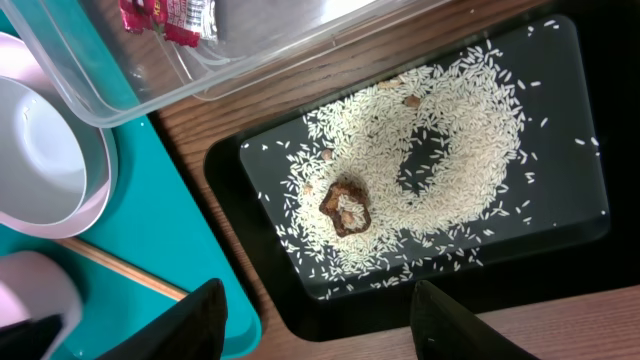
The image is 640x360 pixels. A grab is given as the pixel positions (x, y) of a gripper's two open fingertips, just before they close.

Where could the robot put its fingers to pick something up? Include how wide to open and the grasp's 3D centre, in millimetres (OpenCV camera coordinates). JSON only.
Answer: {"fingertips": [[320, 215], [376, 186]], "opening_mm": 52, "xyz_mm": [24, 18, 258]}

